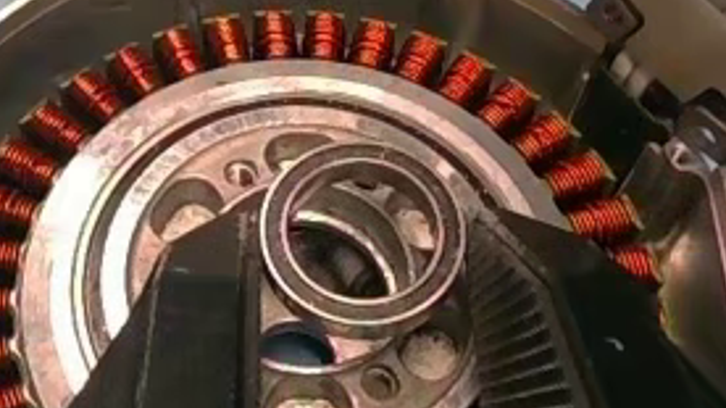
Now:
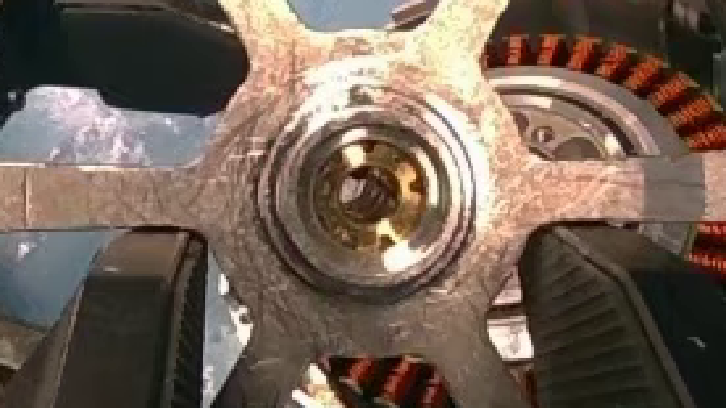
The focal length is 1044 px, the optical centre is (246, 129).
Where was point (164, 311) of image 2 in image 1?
on the gripper
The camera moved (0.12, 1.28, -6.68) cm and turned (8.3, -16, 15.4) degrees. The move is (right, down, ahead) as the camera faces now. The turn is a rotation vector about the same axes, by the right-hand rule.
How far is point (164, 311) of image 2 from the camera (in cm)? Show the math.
Same point in image 1: it moves with the camera, so can't triangulate
Depth by eye: about 7.8 cm
